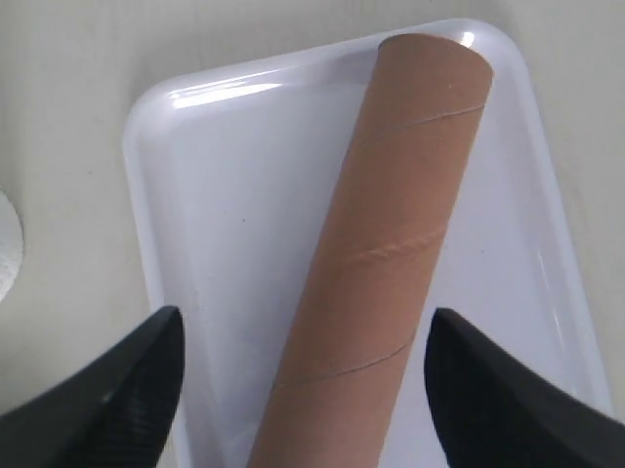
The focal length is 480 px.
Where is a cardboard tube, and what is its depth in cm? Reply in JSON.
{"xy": [328, 411], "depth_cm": 18.0}
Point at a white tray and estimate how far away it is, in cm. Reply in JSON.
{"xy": [235, 148], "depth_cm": 23.8}
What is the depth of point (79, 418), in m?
0.069
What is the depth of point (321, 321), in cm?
18.2
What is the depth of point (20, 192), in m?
0.239
